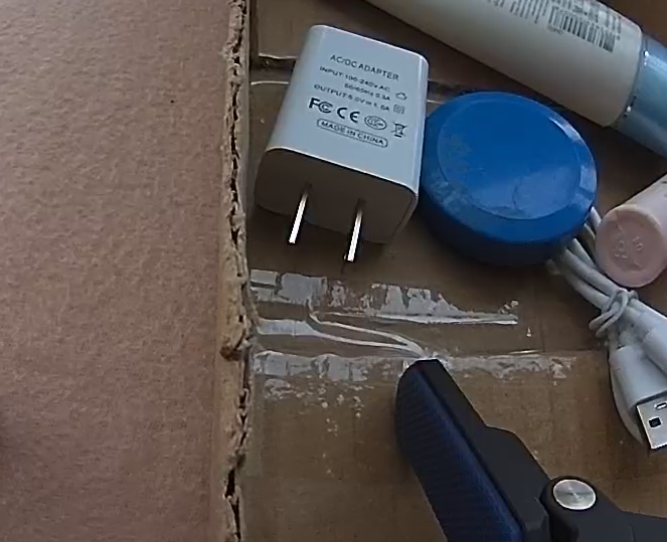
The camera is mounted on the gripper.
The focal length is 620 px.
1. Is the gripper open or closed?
Can't tell; only part of it is visible.
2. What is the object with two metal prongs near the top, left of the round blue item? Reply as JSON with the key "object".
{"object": "white power adapter"}
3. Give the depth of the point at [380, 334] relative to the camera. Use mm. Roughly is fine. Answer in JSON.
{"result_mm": 136}
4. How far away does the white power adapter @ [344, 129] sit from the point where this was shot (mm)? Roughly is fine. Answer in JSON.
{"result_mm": 133}
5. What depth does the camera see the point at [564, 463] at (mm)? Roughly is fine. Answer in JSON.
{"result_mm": 130}
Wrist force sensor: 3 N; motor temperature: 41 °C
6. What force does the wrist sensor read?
3 N
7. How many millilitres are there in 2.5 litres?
2500 millilitres
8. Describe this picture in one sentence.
Several small items, including a white power adapter, a round blue object, a tube and a bundled white USB cable, lie on worn brown cardboard, with part of a dark gripper at the bottom.
